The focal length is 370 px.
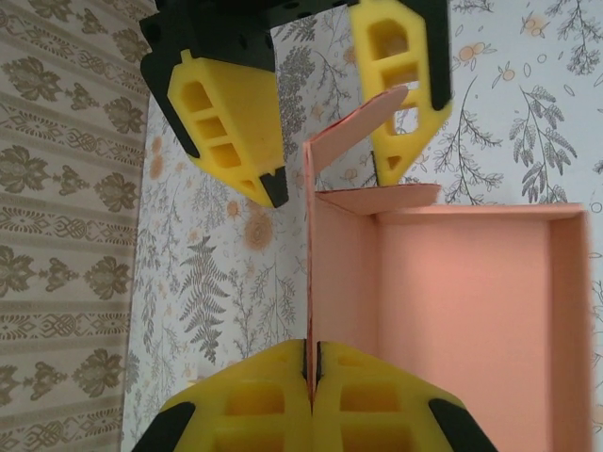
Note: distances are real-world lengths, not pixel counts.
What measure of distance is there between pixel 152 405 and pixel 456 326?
0.435 metres

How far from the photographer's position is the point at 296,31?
43.6 cm

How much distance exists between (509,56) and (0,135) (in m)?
0.611

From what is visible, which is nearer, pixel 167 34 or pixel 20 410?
pixel 167 34

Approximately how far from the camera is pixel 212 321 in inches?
17.42

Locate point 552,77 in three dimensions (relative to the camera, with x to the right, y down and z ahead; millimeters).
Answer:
(177, -107, 260)

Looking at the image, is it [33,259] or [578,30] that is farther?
[33,259]

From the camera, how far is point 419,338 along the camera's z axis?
23.6 cm

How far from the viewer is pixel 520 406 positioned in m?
0.213

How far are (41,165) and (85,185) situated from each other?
62mm

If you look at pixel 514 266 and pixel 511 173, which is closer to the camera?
pixel 514 266

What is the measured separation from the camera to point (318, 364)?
76mm

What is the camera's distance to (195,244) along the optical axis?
1.602 feet

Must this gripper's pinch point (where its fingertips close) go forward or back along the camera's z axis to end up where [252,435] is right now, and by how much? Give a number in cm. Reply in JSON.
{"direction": "back", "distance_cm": 3.6}

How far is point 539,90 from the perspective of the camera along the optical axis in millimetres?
264

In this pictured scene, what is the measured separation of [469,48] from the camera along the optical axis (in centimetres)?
30.1

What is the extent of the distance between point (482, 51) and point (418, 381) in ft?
1.011

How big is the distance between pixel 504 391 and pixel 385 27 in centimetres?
21.5

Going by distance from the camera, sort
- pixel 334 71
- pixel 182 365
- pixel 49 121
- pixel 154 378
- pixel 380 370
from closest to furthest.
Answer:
pixel 380 370 → pixel 334 71 → pixel 182 365 → pixel 154 378 → pixel 49 121

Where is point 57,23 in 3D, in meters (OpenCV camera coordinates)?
(-0.390, -0.322, 0.575)

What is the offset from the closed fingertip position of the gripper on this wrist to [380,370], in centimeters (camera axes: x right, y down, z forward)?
(1.3, -0.5, -2.0)

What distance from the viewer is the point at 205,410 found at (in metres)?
0.061

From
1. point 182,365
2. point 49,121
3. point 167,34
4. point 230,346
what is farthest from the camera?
point 49,121

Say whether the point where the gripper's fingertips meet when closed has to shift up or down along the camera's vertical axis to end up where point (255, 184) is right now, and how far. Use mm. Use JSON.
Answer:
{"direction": "up", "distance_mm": 51}

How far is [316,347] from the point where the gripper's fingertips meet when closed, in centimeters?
1.6

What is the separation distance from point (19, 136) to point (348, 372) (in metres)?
0.620

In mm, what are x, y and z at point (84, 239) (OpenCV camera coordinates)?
(-337, 20, 558)
